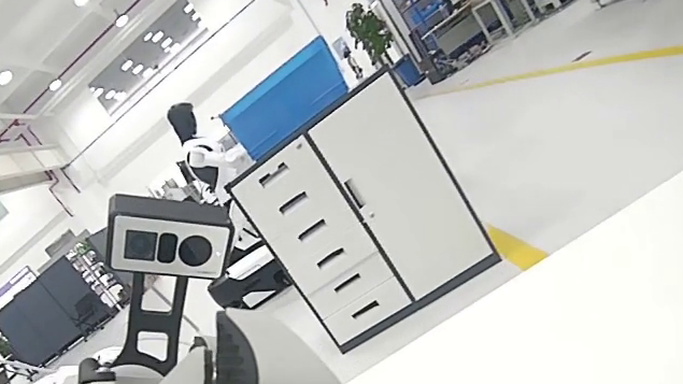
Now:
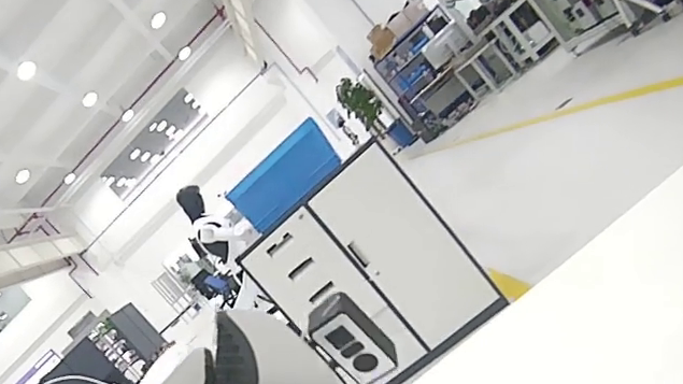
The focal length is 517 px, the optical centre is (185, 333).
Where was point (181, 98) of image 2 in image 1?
[180, 7]
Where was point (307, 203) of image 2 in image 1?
[306, 133]
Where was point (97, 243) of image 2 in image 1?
[80, 158]
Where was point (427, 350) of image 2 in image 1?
[412, 300]
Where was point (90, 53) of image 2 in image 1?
out of view
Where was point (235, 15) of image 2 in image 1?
out of view
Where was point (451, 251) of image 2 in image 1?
[450, 199]
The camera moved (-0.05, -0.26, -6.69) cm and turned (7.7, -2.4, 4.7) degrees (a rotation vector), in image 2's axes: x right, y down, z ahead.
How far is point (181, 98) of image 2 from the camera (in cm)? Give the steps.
Match in image 1: (180, 7)
Lens distortion: small
Without the rotation = (180, 7) rotated by (-7.7, 2.4, -4.7) degrees = (179, 98)
Parallax in x = 179 − 181 = -2 px, too small to triangulate
Estimated depth ≈ 615.6 cm
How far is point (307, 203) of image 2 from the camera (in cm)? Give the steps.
Match in image 1: (306, 133)
Lens distortion: small
Without the rotation = (306, 133) rotated by (-7.7, 2.4, -4.7) degrees = (310, 198)
Parallax in y = 198 − 203 = -5 px, too small to triangulate
Estimated depth ≈ 171.2 cm
